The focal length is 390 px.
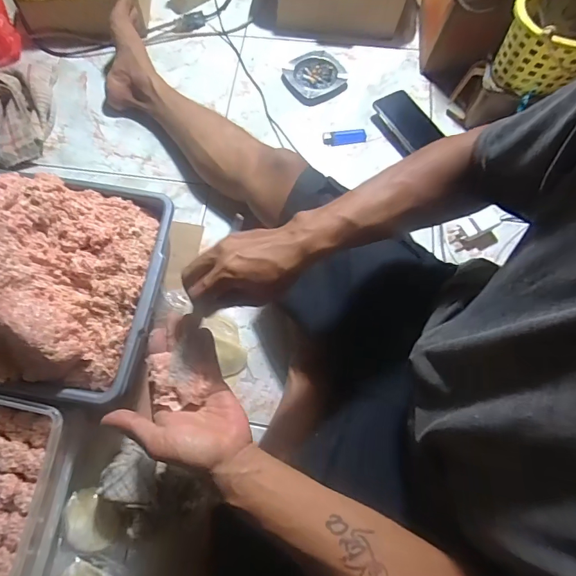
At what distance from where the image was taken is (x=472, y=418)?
0.338m

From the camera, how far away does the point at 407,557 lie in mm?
353

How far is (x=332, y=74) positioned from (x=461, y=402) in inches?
27.93

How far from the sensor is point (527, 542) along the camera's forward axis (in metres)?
0.287

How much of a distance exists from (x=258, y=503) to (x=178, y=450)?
0.085 meters

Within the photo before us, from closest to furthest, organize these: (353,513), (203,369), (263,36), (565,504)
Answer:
(565,504) < (353,513) < (203,369) < (263,36)

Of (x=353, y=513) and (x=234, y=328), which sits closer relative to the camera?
(x=353, y=513)

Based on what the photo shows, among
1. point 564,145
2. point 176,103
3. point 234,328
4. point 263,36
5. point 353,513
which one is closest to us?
point 564,145

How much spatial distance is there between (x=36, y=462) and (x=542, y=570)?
49.2 cm

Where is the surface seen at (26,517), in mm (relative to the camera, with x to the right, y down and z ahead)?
(-307, 268, 425)

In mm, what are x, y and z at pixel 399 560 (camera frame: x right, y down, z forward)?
(87, 225, 349)

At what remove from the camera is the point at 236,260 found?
1.213ft

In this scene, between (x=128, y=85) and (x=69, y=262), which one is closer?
(x=69, y=262)

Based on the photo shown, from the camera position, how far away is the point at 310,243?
396mm

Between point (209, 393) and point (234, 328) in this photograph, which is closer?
point (209, 393)

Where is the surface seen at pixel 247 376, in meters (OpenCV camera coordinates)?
(-0.068, 0.135, 0.603)

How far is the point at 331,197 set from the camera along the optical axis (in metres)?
0.571

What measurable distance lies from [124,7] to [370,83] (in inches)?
20.49

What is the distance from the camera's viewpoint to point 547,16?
0.687 metres

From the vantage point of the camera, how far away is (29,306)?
1.388 ft

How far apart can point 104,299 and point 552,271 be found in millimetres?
465

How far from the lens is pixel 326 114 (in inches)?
31.20

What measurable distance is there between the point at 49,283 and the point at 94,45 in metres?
0.661
